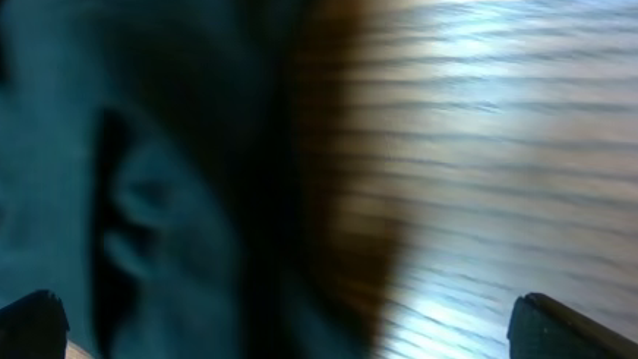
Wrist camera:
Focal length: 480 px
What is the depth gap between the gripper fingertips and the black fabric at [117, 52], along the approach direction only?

Estimated 0.058 metres.

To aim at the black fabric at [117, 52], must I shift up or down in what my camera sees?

It's up.

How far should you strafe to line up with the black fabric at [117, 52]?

Should be 0.047 metres left.

